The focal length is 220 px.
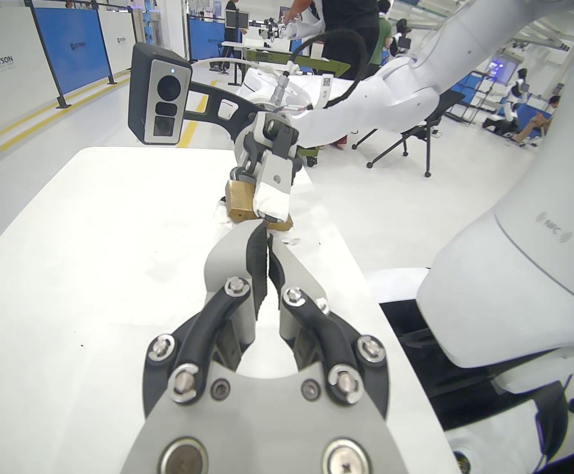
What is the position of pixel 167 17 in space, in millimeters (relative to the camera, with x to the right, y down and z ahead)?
(-2051, -4364, 3857)

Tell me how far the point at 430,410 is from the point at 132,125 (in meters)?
0.41

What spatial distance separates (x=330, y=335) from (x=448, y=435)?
582 mm

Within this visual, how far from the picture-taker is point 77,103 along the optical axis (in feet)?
7.96

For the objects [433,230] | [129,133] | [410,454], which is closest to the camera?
[410,454]

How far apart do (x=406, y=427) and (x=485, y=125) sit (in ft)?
20.31

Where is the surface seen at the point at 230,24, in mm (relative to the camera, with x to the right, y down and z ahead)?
(-706, -3719, 3476)

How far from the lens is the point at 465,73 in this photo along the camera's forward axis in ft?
1.09

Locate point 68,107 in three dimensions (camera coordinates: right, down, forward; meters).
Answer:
(-2.359, -1.525, 2.277)

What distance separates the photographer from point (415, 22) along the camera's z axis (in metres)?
3.87

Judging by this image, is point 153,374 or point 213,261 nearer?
point 153,374

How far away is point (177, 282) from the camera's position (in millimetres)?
300

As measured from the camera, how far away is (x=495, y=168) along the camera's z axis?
285.5cm

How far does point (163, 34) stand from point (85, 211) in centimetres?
589.7

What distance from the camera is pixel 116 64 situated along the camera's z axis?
126.55 inches

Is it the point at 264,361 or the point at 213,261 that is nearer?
the point at 213,261

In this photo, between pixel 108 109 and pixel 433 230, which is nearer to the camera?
pixel 433 230

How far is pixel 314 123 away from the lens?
1.022 feet

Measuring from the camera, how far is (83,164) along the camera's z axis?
473 millimetres

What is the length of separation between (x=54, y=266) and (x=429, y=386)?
0.84 meters

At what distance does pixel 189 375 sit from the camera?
5.6 cm

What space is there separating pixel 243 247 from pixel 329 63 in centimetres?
184.1

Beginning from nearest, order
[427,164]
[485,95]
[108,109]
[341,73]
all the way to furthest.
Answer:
[341,73] < [427,164] < [108,109] < [485,95]
